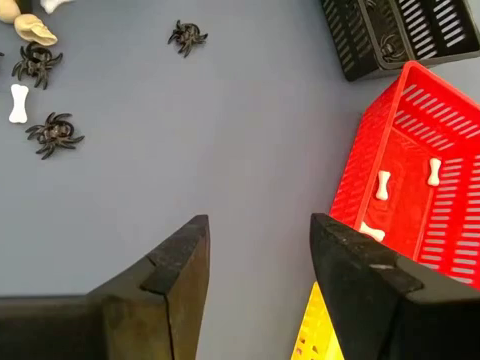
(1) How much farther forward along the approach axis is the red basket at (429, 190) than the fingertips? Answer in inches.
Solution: 6.6in
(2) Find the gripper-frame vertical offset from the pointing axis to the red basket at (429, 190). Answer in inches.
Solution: 2.1in down
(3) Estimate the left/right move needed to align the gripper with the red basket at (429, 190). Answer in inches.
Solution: 6.6in right
